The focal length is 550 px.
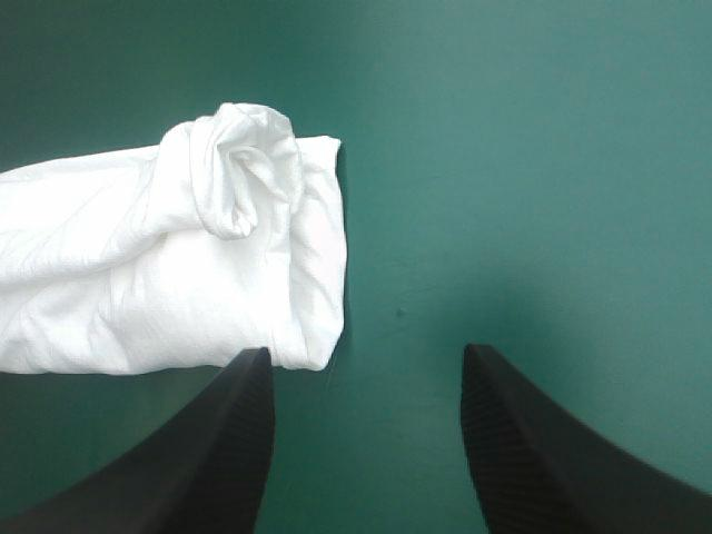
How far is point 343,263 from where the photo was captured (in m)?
0.291

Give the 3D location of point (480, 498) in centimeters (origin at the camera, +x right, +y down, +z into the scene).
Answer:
(2.4, 5.0, 10.8)

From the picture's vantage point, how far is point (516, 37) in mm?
282

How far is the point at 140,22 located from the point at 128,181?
0.342 ft

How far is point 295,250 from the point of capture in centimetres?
29.8

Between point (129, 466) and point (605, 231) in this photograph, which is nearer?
point (129, 466)

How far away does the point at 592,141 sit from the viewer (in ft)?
0.877

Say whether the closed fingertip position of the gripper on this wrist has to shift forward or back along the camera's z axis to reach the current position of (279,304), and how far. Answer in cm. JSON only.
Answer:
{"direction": "forward", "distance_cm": 16.1}

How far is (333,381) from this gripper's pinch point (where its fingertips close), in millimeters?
170

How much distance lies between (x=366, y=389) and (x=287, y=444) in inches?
2.04

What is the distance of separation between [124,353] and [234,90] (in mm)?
160

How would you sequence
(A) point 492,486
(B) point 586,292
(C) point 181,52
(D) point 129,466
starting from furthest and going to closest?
(C) point 181,52 > (B) point 586,292 > (A) point 492,486 > (D) point 129,466

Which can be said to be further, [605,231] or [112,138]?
[112,138]

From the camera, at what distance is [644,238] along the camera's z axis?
257mm

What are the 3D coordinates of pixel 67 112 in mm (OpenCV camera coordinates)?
(-180, -80, 348)

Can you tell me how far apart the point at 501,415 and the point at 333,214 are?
0.689 ft

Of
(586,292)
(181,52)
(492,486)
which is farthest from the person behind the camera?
(181,52)

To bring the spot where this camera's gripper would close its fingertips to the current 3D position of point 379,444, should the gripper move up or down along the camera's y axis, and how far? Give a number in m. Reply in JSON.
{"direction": "down", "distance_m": 0.070}

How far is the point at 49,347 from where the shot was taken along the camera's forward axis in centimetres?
32.1

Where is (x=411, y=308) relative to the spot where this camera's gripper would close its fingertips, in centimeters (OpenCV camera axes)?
(2.7, 0.2, 15.9)

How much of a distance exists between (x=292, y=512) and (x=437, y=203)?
0.578 ft

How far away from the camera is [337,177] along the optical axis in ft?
0.981

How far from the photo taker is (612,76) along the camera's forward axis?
0.268 meters

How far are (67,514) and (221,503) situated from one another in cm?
2.7

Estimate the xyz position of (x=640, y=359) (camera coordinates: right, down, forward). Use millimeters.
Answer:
(129, 54, 251)

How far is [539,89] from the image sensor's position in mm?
276

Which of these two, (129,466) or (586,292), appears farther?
(586,292)
